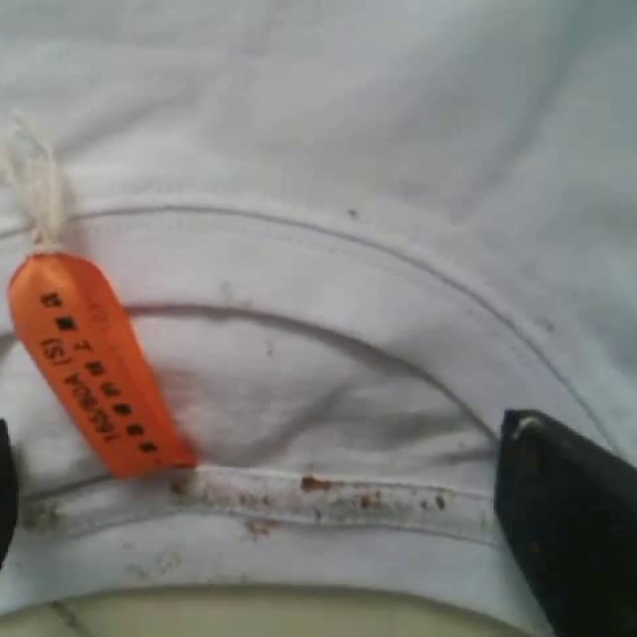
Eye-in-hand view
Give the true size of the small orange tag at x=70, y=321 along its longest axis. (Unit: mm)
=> Looks like 47 mm.
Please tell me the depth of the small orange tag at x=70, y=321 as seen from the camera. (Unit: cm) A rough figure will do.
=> It's 11 cm away.
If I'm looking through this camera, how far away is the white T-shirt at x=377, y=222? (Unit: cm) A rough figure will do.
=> Somewhere near 12 cm.
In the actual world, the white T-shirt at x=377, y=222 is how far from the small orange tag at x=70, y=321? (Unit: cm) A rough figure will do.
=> 6 cm or so.
